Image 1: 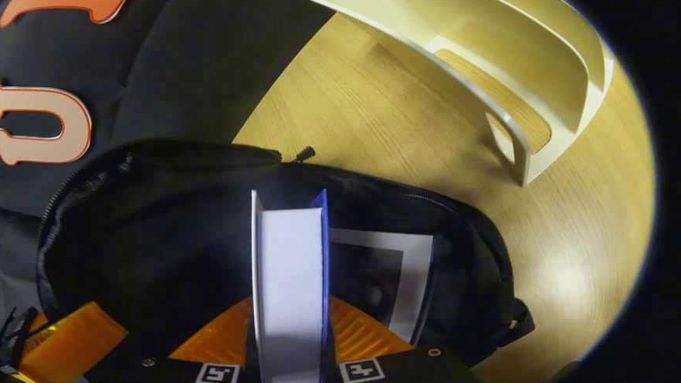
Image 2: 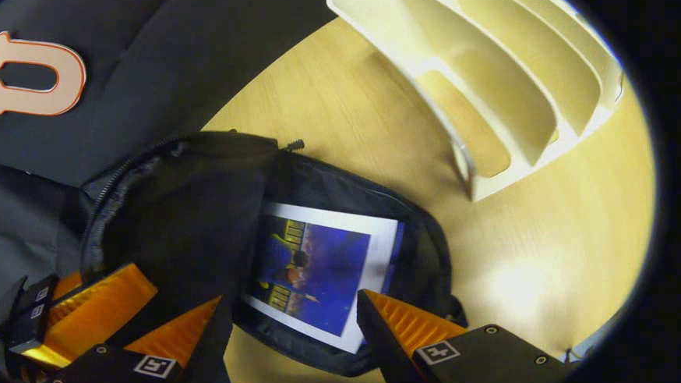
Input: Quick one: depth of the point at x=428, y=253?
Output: 23.1 centimetres
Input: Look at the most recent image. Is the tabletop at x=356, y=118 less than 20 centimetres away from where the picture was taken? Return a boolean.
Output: false
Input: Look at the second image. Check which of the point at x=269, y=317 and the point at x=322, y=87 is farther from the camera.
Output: the point at x=322, y=87
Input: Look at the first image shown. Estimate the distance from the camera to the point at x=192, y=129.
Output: 50.4 centimetres
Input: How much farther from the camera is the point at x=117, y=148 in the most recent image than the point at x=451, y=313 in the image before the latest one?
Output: 32.1 centimetres
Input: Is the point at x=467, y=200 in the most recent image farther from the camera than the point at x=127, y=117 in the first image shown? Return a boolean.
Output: false
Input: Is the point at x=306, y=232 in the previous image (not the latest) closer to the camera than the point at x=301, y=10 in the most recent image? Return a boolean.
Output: true
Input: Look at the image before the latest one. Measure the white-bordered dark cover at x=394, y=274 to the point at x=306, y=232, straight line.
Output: 13.9 centimetres
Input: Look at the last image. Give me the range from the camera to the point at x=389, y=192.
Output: 27.1 centimetres
